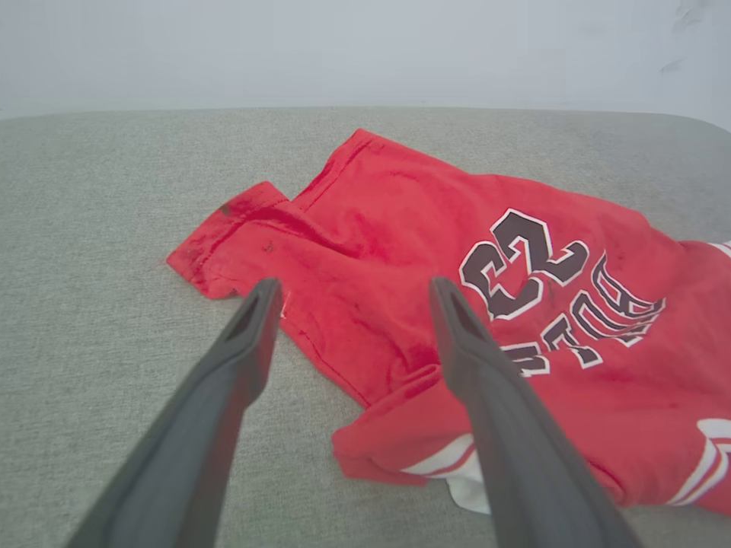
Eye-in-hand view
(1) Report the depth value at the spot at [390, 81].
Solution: About 58.6 cm
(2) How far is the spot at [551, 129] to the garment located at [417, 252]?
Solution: About 31.6 cm
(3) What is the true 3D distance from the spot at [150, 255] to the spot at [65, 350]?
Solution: About 7.5 cm
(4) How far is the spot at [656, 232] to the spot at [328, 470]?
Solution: About 29.5 cm
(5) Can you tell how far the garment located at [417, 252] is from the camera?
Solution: About 24.8 cm
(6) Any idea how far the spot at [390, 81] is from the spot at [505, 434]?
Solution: About 62.2 cm
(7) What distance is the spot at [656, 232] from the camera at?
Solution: About 28.4 cm
